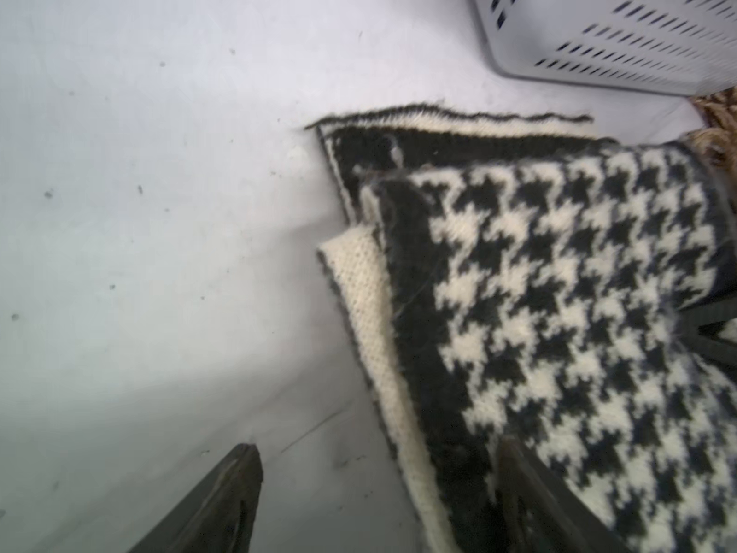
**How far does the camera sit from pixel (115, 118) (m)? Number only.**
0.103

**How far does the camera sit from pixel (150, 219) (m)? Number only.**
0.101

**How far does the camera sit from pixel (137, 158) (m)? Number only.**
0.103

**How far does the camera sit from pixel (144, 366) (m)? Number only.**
0.094

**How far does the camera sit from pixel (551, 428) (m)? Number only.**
0.115

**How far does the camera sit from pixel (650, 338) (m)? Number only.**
0.147

